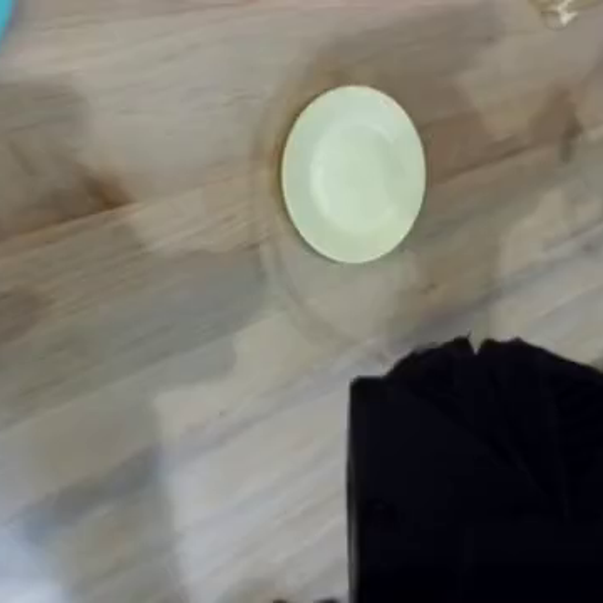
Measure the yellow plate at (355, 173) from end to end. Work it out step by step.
True size ≈ 11.6 cm
Endpoints: (353, 86), (353, 263)
Size in the image = 263 - 86 = 177 px
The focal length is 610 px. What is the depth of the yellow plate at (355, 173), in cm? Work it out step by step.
Depth = focal length × true size / size in the image = 610 × 11.6 / 177 = 40.0 cm
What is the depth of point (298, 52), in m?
0.377
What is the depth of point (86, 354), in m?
0.332
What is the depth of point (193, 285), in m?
0.361
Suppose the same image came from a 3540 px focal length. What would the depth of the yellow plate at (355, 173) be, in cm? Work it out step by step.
Depth = focal length × true size / size in the image = 3540 × 11.6 / 177 = 232.0 cm
